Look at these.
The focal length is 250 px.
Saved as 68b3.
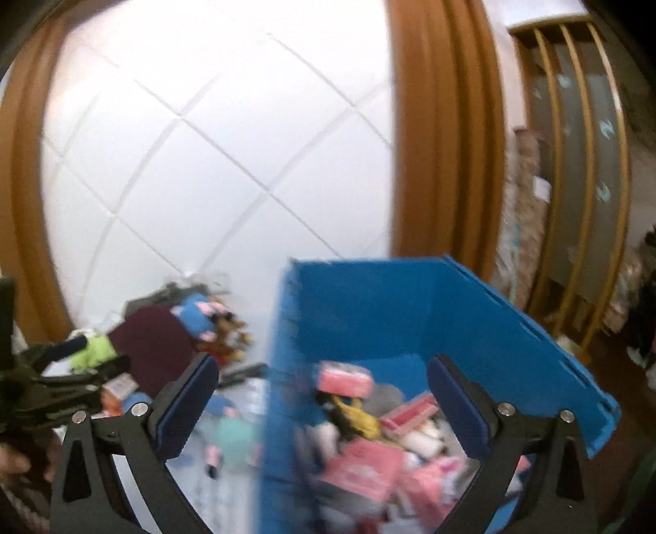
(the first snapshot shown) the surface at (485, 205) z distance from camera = 0.81 meters
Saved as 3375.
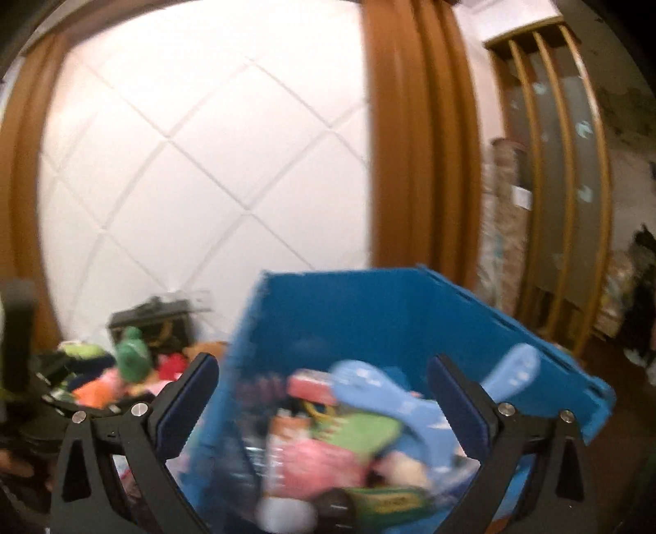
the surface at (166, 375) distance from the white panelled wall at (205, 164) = 0.67 meters
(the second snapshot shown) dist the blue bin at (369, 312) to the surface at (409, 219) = 0.39 meters
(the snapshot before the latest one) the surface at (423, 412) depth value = 0.41 meters
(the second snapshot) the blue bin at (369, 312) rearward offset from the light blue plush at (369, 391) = 0.38 meters
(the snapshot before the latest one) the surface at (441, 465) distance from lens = 0.28 meters
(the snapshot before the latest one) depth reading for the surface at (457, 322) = 0.52 meters
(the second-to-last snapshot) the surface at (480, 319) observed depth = 0.44 meters
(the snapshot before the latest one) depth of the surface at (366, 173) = 0.81 meters
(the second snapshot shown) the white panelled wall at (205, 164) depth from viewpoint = 0.73 meters
